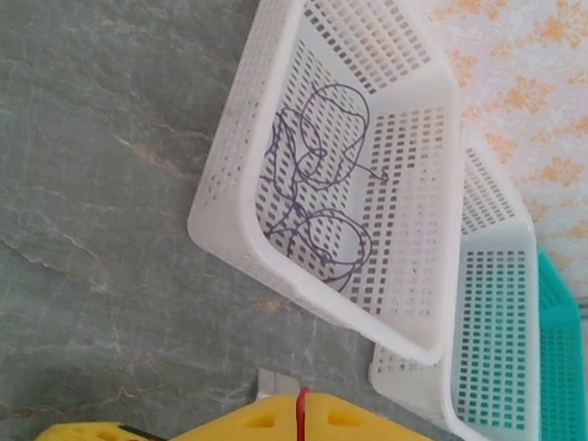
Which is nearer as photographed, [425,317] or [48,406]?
[48,406]

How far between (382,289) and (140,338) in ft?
0.788

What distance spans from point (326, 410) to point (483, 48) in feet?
1.861

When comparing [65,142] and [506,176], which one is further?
[506,176]

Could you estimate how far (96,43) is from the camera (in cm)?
34.0

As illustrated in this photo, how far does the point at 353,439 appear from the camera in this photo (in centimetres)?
7.2

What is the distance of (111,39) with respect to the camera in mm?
349

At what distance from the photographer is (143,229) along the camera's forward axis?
1.122 feet

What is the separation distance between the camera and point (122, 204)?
0.332m

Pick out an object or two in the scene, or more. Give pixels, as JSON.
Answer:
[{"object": "purple cable", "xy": [319, 185]}]

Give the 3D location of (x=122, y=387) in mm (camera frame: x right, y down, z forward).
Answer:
(-109, 105, 310)

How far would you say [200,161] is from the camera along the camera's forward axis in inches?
15.46

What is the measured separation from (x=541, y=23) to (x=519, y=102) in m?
0.106

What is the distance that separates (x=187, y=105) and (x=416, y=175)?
255 millimetres

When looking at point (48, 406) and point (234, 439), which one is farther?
point (48, 406)

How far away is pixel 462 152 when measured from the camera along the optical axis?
1.750 feet

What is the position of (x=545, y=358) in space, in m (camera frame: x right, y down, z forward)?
(0.438, 0.240, 0.853)

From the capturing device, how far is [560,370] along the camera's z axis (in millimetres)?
832
